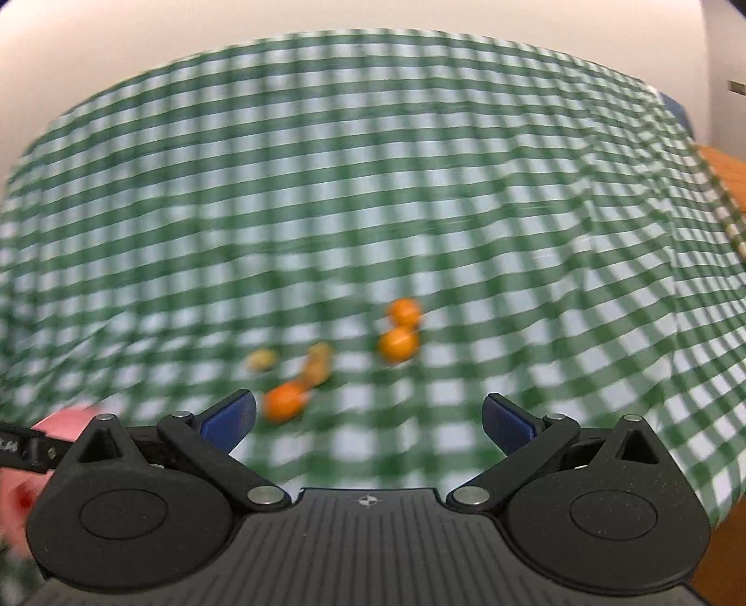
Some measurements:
Q1. Is the green checked cloth at (x=237, y=201) closer to the image's right edge than to its left edge?
A1. no

Q2. Measured horizontally, which side edge of the photo is a longer distance from the green checked cloth at (x=237, y=201): left or right?
A2. right

